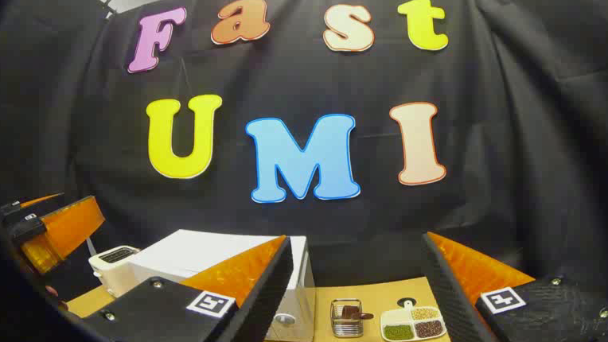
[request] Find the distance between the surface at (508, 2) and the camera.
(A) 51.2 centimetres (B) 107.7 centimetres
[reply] (A) 51.2 centimetres
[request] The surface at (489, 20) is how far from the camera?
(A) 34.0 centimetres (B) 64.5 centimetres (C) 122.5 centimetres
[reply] (B) 64.5 centimetres
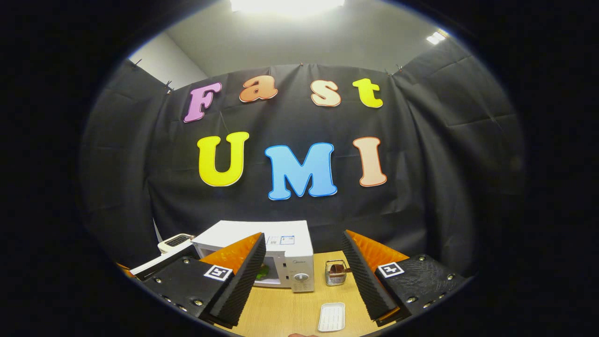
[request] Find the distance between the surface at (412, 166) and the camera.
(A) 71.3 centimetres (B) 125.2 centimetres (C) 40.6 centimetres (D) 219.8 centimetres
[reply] (A) 71.3 centimetres
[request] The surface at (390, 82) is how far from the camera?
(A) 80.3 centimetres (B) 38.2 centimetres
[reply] (A) 80.3 centimetres
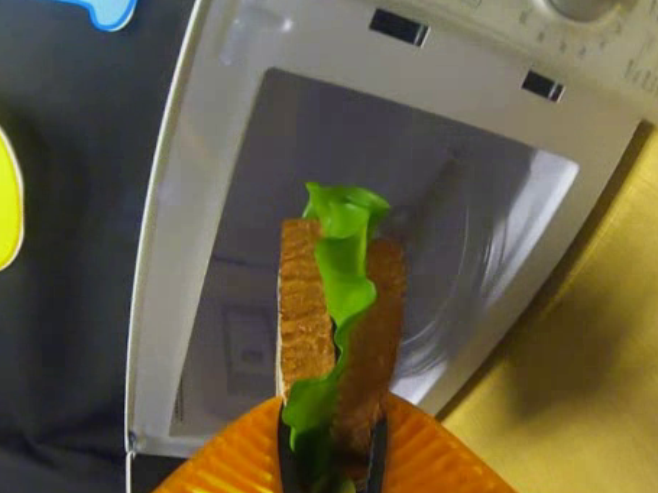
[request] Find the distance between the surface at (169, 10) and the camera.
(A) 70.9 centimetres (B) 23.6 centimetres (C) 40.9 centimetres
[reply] (C) 40.9 centimetres
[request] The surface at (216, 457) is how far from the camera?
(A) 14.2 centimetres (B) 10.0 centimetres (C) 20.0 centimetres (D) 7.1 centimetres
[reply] (B) 10.0 centimetres
